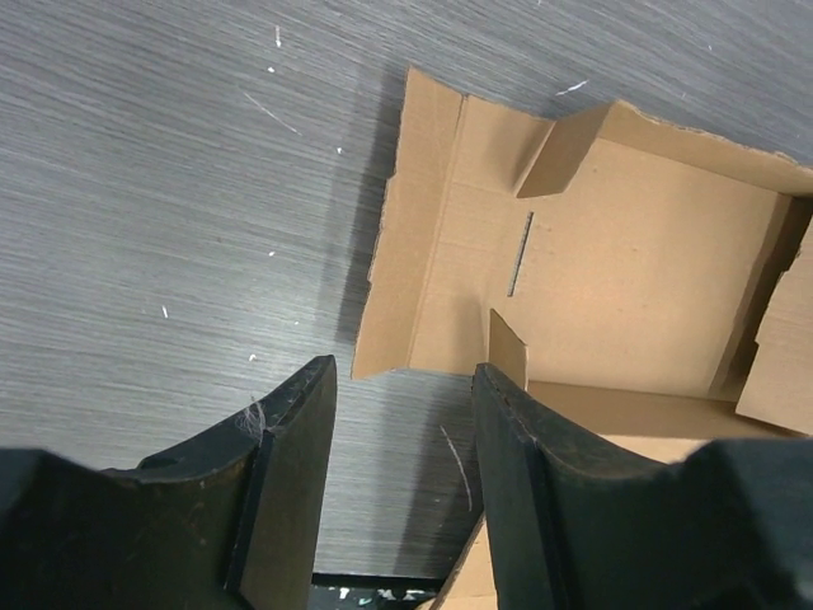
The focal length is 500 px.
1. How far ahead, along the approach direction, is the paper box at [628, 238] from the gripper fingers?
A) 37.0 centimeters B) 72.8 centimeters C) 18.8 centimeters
C) 18.8 centimeters
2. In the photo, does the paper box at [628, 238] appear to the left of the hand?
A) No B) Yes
A) No
